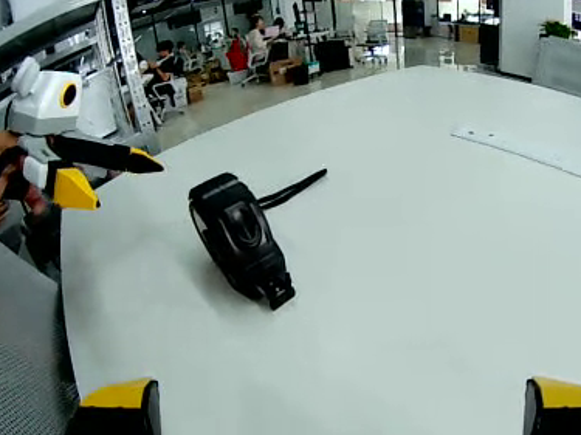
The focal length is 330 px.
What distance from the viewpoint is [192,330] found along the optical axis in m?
0.24

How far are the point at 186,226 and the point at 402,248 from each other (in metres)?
0.24

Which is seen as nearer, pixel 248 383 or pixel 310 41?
pixel 248 383

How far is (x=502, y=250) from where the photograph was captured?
0.24 meters

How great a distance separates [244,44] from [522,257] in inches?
208.53

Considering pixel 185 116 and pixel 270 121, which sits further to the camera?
pixel 185 116

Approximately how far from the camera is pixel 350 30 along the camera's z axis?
17.115 feet

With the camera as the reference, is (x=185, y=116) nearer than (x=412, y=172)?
No

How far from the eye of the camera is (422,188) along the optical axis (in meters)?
0.35

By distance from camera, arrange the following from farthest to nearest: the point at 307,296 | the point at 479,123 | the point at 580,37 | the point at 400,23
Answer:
the point at 400,23, the point at 580,37, the point at 479,123, the point at 307,296

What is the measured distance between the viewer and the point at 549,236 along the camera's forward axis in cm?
24.0

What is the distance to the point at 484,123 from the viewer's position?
49.2 centimetres

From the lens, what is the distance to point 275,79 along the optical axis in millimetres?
4311

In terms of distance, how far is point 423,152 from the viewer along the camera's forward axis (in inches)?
16.69

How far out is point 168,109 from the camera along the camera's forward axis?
4.10 metres

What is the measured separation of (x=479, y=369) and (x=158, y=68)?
447.8 centimetres

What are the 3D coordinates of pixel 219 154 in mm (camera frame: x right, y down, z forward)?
(-125, -109, 550)

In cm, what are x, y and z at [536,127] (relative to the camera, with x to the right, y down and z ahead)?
(43.8, -17.3, 45.5)

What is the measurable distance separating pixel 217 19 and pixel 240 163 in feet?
21.99

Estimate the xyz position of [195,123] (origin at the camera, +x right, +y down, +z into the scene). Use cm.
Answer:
(-113.2, -109.9, 363.4)

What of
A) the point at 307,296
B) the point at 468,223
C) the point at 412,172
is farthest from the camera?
the point at 412,172

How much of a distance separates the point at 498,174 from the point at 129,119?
1229mm

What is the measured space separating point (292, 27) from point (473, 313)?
234.70 inches
